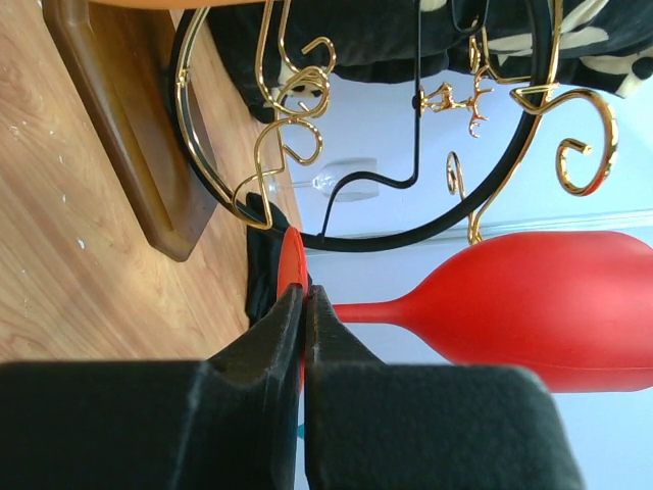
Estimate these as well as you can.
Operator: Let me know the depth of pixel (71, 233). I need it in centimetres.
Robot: Approx. 21.5 cm
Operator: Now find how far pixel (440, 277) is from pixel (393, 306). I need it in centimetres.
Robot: Approx. 2.6 cm
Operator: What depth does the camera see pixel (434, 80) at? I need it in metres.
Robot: Approx. 0.715 m
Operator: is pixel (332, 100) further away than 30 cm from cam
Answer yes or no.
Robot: Yes
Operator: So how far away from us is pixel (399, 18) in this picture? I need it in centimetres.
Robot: Approx. 40.6 cm
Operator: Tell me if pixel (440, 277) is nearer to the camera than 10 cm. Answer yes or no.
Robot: No
